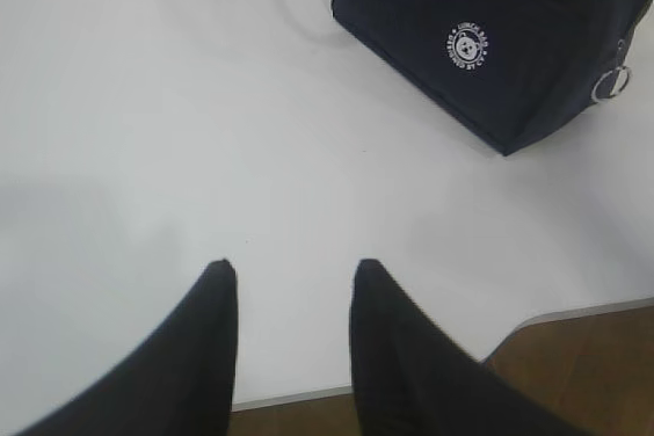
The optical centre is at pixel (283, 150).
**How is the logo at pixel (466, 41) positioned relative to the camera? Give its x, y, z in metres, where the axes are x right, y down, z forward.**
[0.132, -0.079, 0.413]

